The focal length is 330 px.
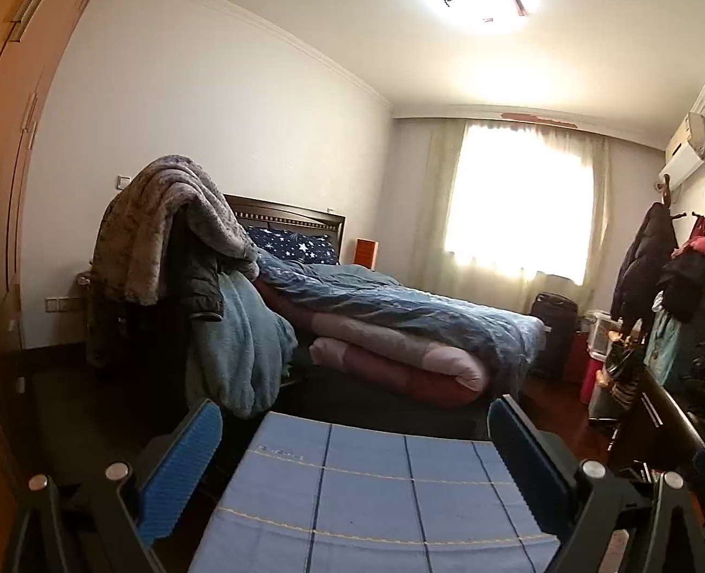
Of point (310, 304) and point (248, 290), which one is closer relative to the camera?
point (248, 290)

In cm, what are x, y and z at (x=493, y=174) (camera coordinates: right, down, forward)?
(148.3, -121.1, 315.9)

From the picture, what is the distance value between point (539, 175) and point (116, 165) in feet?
11.849

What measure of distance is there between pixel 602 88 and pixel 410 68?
5.948ft

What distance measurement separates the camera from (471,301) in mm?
3329

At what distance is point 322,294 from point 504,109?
126.12 inches

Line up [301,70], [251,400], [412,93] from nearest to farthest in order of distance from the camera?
[251,400], [301,70], [412,93]

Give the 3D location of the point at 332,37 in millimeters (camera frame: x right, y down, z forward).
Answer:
(-180, -2176, 2289)

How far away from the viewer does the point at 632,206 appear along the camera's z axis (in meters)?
2.314

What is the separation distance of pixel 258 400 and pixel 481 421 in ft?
1.968

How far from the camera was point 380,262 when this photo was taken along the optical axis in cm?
393.1

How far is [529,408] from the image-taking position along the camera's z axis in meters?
1.974

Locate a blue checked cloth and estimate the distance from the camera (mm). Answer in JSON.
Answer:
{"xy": [372, 536], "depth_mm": 382}

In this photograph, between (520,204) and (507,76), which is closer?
(507,76)

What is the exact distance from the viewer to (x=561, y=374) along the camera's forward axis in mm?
2505

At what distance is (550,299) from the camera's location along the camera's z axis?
2.631 meters

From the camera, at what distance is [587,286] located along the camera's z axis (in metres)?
2.626

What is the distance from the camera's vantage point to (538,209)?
9.526 feet
